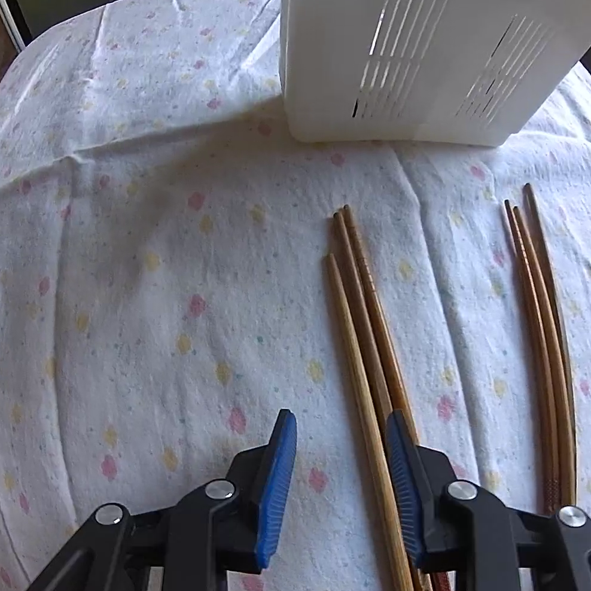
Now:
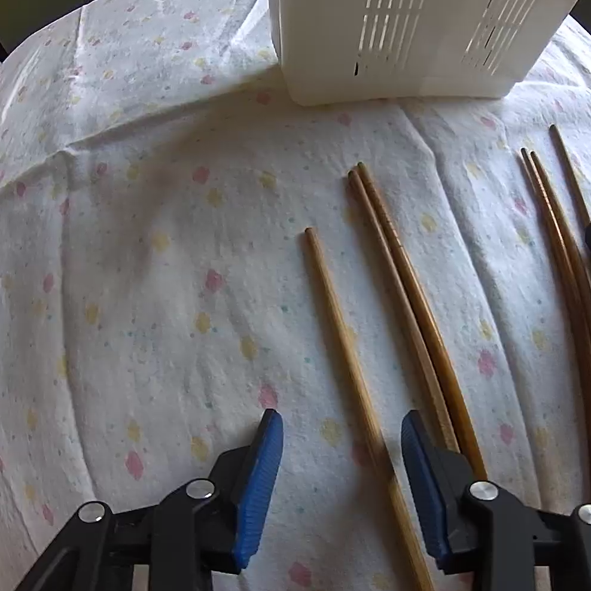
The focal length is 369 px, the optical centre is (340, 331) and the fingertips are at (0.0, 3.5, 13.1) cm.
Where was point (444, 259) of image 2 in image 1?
[416, 305]
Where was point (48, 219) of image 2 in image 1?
[49, 222]
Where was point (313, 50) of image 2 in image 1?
[315, 89]
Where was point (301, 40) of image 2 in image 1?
[304, 78]
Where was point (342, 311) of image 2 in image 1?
[313, 347]
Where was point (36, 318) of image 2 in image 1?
[30, 318]
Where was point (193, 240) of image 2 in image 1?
[182, 264]
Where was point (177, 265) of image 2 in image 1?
[165, 286]
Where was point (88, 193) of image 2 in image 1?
[89, 203]
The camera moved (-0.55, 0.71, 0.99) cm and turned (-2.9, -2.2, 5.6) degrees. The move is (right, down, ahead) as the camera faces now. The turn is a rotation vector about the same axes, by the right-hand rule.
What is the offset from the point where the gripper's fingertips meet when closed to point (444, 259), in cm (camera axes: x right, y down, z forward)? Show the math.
Match in image 1: (416, 305)
Lens distortion: too large to triangulate
Depth ≈ 14.5 cm
Right of the camera ≈ 4.3 cm
Down from the camera ≈ -3.0 cm
Offset = (right, down, depth) - fingertips = (4.3, -3.0, 14.5) - (0.0, 3.5, 13.1) = (4.3, -6.5, 1.4) cm
Between the fingers? no
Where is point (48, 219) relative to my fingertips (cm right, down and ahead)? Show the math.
Match in image 1: (49, 222)
Lens distortion: too large to triangulate
Depth ≈ 13.3 cm
Right of the camera ≈ -14.4 cm
Down from the camera ≈ -5.5 cm
Offset = (right, down, depth) - fingertips = (-14.4, -5.5, 13.3) - (0.0, 3.5, 13.1) = (-14.4, -9.0, 0.2) cm
Between the fingers? no
